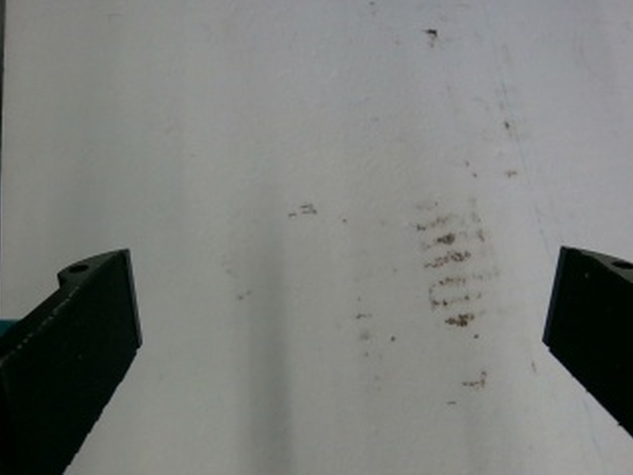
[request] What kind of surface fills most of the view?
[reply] It is a plain, flat, whitish surface.
[request] Is pixel (535, 388) in excess of 0.14 meters from the lens? Return a boolean.
[reply] true
[request] Straight-line distance, pixel (299, 157) to pixel (533, 246)? No need to be exact.
[reply] 0.14 meters
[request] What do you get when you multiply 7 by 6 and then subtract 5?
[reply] You get 37, because 7 times 6 is 42 and 42 minus 5 is 37.
[request] Figure out whether pixel (24, 282) or pixel (533, 246) is nearer the camera.
[reply] pixel (24, 282)
[request] Estimate the distance between the camera and the white table sheet at (321, 149). No need to be exact.
[reply] 0.25 meters
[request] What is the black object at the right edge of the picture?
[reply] a gripper finger
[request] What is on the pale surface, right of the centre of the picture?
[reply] dark brown marks
